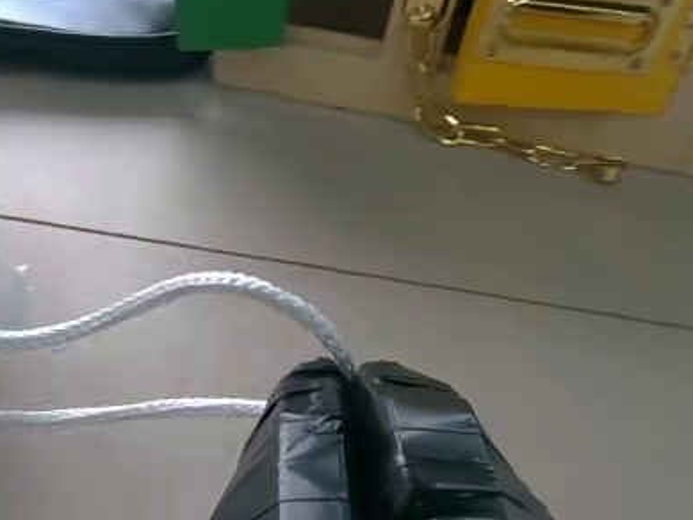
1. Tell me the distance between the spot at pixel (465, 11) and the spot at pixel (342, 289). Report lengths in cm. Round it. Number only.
16
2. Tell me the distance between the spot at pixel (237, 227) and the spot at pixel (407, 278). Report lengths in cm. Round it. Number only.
7
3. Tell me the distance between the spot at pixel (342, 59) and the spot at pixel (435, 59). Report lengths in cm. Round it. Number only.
4
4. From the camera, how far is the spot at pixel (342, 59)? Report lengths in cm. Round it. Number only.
35
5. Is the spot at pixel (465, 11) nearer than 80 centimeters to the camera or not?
Yep.
